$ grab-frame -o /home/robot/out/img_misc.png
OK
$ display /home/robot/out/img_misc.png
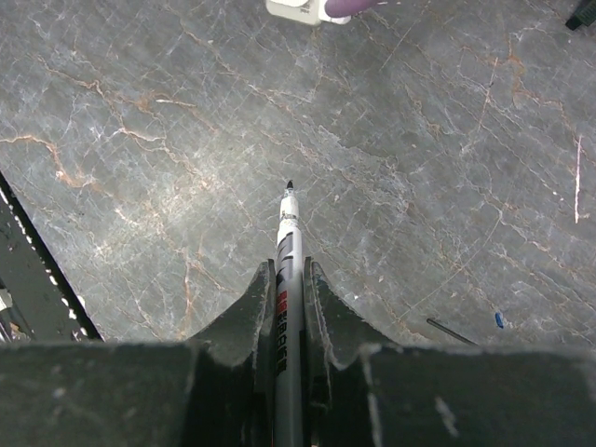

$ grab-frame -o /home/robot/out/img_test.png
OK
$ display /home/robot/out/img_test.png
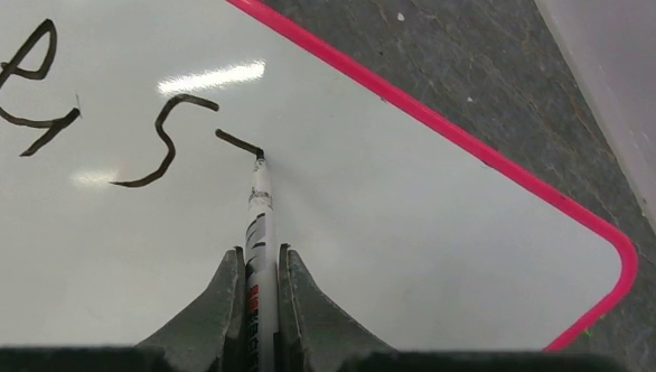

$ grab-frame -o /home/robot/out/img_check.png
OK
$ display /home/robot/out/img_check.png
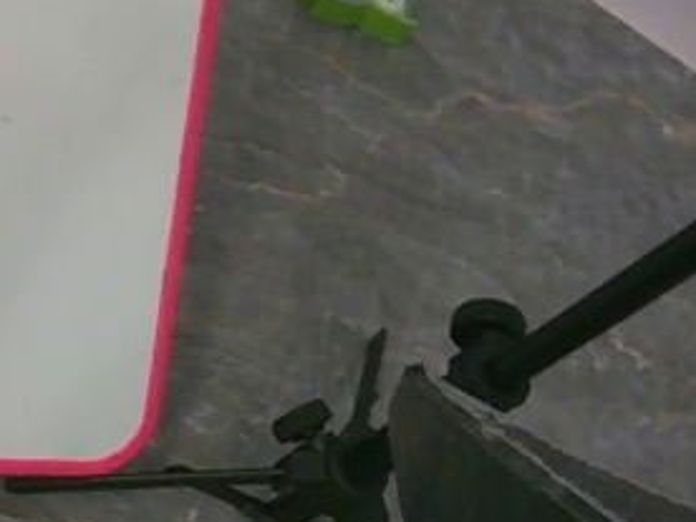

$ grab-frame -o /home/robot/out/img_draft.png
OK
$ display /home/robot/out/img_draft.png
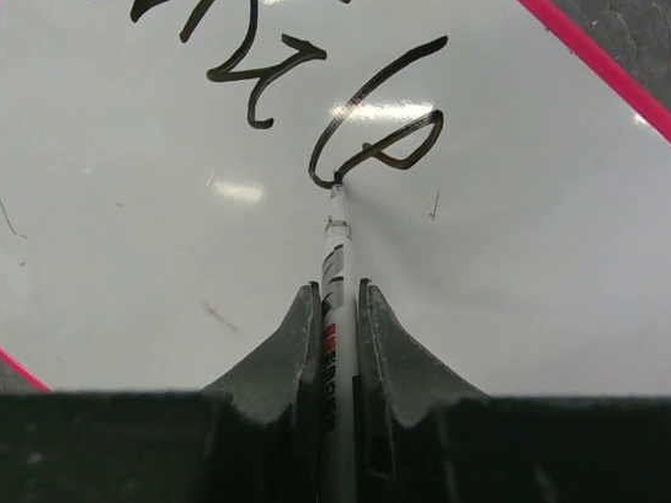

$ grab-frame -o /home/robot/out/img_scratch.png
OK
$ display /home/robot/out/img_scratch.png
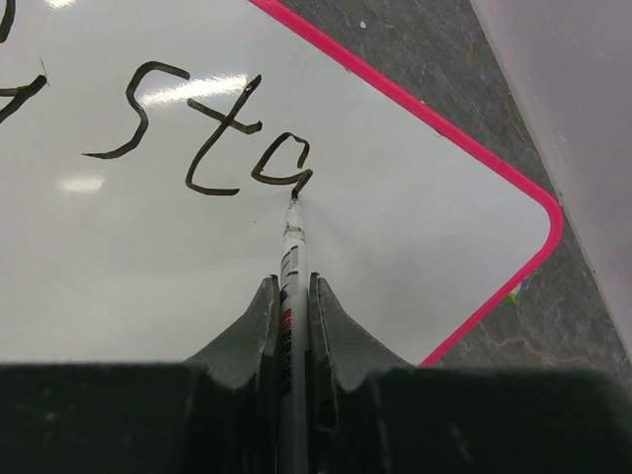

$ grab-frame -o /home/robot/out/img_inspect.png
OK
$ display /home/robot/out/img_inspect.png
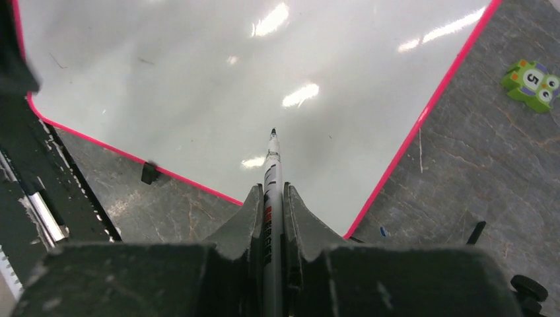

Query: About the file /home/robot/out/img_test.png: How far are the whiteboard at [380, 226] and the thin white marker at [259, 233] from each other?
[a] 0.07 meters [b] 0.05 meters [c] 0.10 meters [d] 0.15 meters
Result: a
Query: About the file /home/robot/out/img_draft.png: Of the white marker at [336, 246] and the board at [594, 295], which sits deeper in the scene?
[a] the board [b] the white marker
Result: a
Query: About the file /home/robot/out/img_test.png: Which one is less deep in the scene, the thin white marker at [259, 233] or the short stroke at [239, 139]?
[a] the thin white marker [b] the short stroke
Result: a
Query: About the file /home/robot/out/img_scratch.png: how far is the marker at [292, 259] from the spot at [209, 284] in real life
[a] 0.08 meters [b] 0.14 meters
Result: a
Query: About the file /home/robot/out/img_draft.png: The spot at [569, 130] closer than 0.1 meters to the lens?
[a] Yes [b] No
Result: b
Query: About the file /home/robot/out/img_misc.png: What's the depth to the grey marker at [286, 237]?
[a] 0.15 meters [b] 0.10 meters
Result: a
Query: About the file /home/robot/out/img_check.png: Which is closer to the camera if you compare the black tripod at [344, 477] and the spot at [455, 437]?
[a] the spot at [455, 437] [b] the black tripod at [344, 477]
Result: a
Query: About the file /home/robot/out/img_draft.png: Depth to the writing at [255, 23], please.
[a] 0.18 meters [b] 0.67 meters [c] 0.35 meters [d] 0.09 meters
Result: a
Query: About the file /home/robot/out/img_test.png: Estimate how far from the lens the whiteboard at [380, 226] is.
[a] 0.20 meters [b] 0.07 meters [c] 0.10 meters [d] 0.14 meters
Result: a
